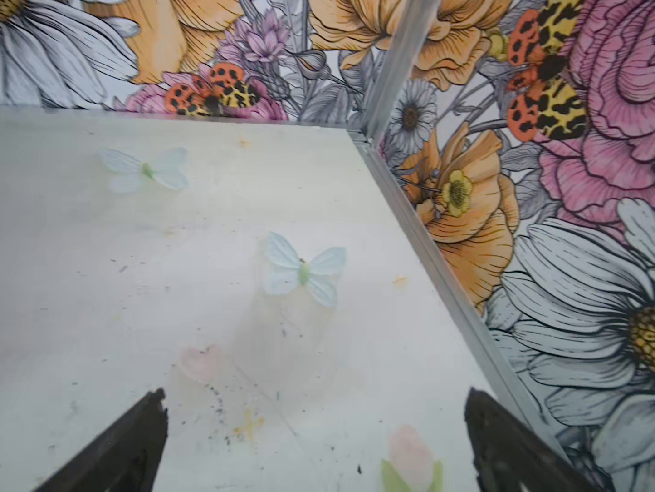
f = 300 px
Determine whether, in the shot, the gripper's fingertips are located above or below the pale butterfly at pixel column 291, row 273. Below
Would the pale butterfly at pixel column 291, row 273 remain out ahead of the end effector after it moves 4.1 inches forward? Yep
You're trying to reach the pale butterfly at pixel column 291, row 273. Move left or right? Left
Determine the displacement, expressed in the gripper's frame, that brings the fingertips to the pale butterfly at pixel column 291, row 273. 0.9 inches left, 4.3 inches down, 9.3 inches forward
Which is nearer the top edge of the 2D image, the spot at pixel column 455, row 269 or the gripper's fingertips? The spot at pixel column 455, row 269
